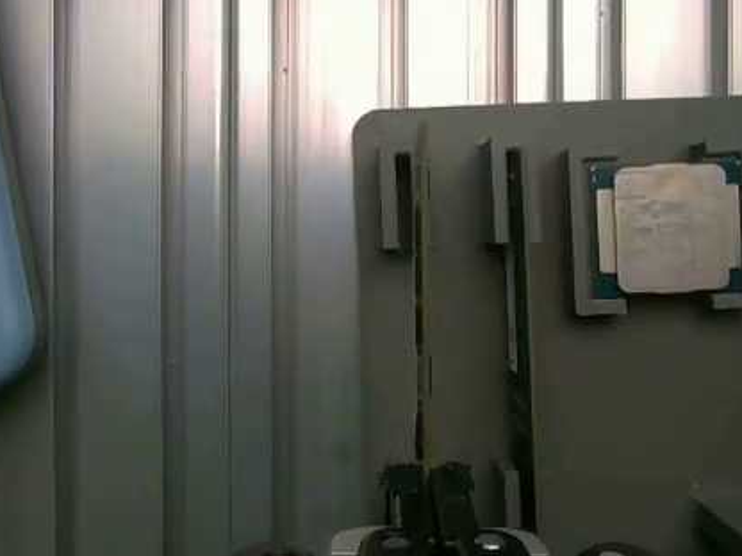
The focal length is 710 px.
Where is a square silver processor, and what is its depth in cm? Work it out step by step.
Position in the image: (667, 216)
Edges: (597, 231), (738, 226)
Apparent size = √((738 - 597)² + (231 - 226)²) = 141 px
Real size ≈ 4.8 cm
Distance = focal length × real size / apparent size = 710 × 4.8 / 141 = 24.2 cm
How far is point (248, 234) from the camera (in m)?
0.26
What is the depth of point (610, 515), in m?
0.25
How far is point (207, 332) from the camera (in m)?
0.25
